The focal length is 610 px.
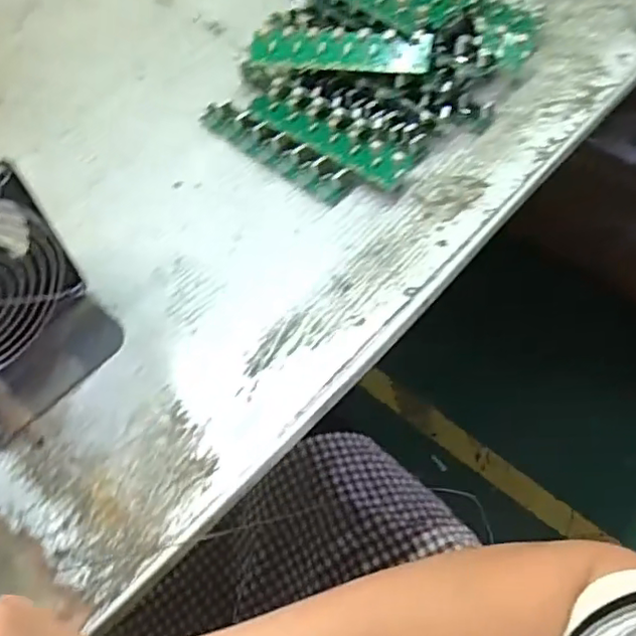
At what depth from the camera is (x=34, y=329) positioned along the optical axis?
376mm

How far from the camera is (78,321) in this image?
396mm

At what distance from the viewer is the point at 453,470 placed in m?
1.03

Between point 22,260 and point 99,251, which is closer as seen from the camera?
point 22,260

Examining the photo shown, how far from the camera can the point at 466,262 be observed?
416mm

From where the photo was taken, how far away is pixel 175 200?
448mm

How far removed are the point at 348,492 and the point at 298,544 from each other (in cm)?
6.6

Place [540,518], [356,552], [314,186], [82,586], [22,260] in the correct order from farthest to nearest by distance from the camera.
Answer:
1. [540,518]
2. [356,552]
3. [314,186]
4. [22,260]
5. [82,586]

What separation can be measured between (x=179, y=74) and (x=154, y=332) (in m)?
0.25

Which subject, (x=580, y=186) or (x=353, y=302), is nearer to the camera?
(x=353, y=302)

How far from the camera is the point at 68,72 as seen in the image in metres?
0.52

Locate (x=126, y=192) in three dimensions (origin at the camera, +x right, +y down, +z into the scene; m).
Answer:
(-0.142, -0.093, 0.451)

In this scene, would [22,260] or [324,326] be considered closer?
[22,260]

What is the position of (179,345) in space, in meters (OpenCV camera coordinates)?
(-0.088, 0.018, 0.388)

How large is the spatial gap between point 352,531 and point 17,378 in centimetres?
29.7

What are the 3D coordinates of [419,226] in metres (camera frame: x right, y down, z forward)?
(0.072, -0.065, 0.432)

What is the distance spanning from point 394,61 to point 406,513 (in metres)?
0.37

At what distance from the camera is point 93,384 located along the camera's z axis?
372mm

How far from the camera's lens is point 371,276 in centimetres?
41.1

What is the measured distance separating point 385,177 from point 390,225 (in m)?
0.04

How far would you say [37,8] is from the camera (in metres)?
0.57

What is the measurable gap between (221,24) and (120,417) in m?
0.38

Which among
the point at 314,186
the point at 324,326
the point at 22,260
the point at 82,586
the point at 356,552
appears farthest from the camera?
the point at 356,552
